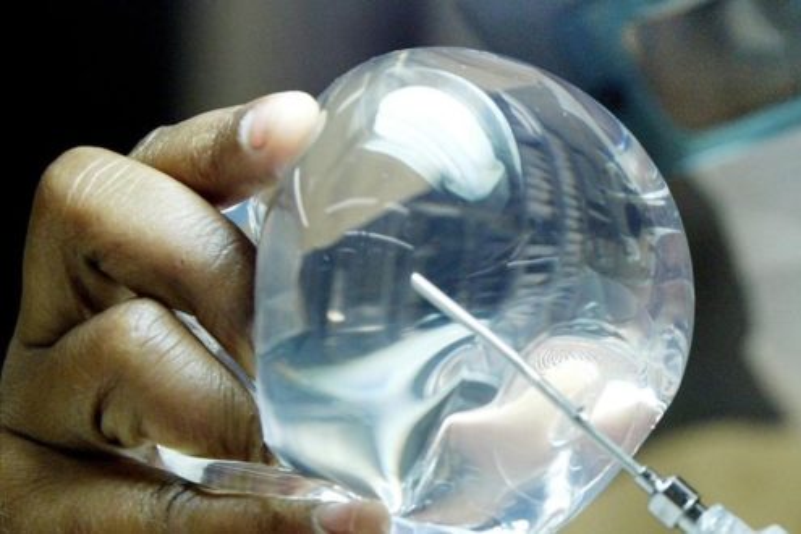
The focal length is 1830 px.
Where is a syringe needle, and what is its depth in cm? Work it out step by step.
Position in the image: (523, 369)
Opposite edges: (411, 274), (646, 474)
Span in the image = sqrt((646 - 411)**2 + (474 - 274)**2) = 309 px
Physical span ~ 6.0 cm
Distance from the camera = focal length * physical span / span in the image = 1830 * 6.0 / 309 = 35.5 cm
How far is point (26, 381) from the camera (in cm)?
42.4
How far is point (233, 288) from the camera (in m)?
0.369
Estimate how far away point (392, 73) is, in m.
0.372
